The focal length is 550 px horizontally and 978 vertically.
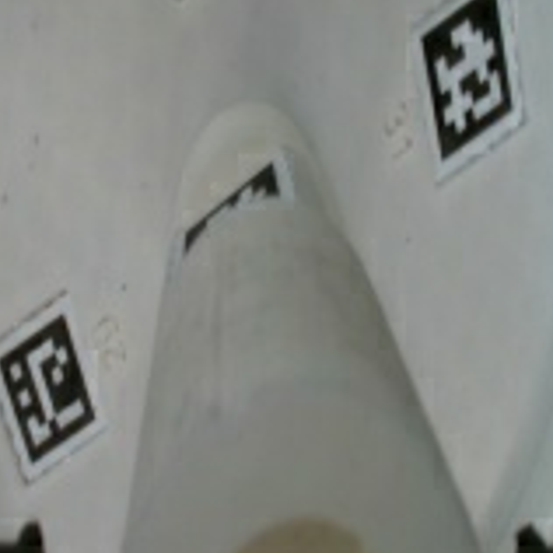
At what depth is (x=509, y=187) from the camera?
15.3cm

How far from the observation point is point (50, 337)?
0.15 metres

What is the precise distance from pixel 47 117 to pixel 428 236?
10.2 cm

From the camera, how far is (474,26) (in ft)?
0.48

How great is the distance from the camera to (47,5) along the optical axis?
134 mm

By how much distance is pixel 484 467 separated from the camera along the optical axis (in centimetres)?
16.7

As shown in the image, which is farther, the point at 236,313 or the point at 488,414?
the point at 488,414

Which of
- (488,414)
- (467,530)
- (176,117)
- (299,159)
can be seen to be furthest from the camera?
(488,414)

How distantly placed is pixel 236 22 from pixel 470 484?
102 mm

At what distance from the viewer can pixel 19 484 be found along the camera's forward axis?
0.502 feet

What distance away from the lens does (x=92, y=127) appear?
0.14 m

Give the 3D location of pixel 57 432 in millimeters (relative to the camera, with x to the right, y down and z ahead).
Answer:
(-61, 25, 152)

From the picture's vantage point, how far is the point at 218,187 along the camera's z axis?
0.12 meters

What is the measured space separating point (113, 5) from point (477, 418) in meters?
0.12

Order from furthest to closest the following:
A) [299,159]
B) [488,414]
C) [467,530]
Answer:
[488,414] > [299,159] > [467,530]

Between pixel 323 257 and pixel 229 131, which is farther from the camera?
pixel 229 131

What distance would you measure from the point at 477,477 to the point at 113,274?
110 mm

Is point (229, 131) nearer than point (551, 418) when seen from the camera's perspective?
Yes

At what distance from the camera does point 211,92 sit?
14.1 centimetres

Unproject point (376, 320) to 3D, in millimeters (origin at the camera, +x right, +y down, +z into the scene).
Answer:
(13, 3, 75)

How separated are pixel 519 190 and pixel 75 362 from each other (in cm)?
12.4

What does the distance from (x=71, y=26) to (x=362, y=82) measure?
2.91 inches

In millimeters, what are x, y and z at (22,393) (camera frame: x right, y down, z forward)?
(-70, 18, 149)
